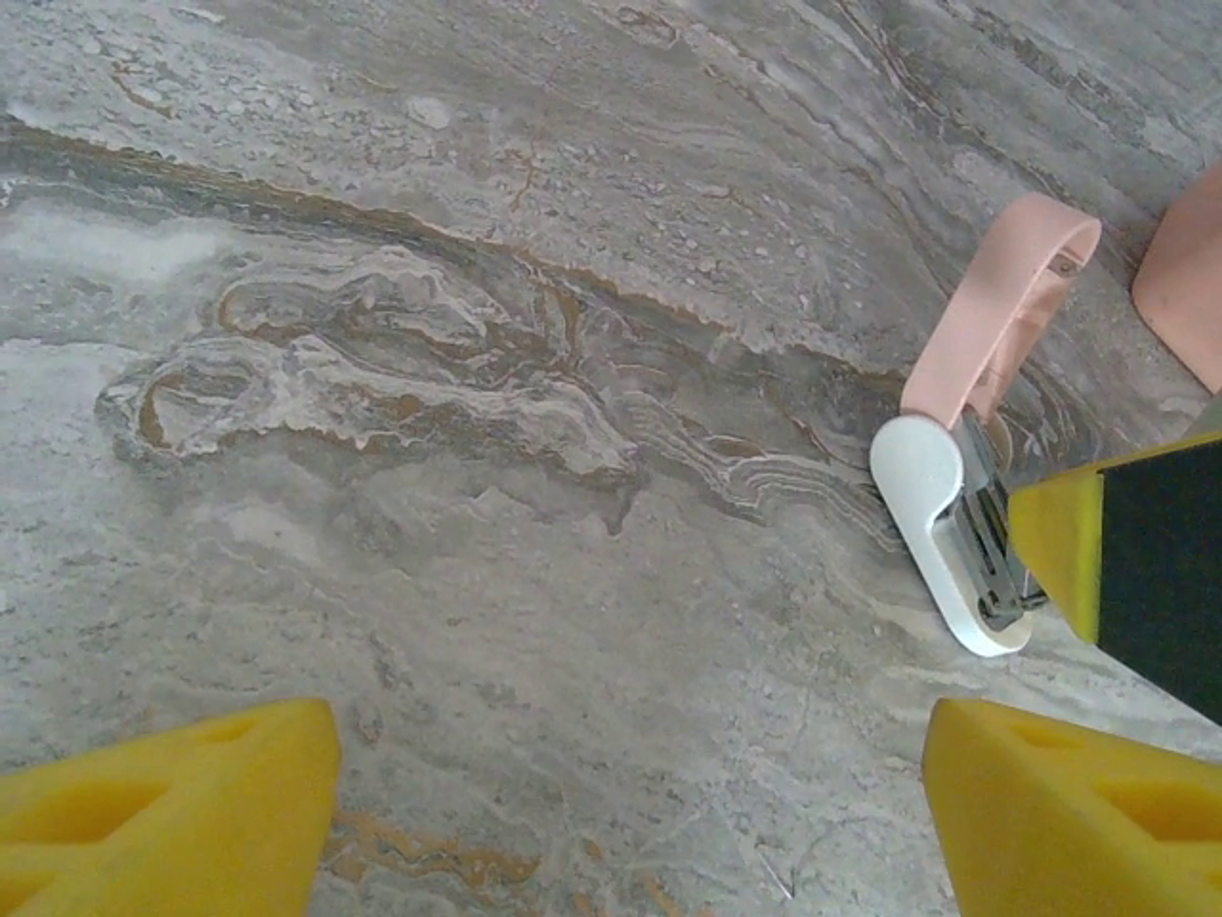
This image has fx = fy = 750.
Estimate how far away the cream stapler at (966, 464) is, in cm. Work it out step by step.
Real span ≈ 9.8 cm
Opposite edges: (944, 615), (1005, 211)
Apparent span = sqrt((1005 - 944)^2 + (615 - 211)^2) = 409 px
Depth = focal length * real span / apparent span = 750 * 9.8 / 409 = 18.0 cm
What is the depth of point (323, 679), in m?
0.130
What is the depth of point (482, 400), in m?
0.164
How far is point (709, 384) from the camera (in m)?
0.193
